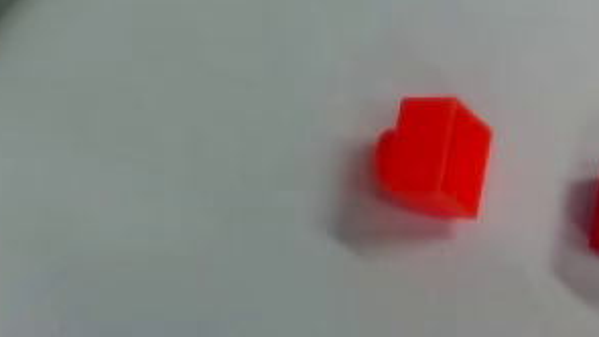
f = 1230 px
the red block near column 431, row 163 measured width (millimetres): 17
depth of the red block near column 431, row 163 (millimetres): 192
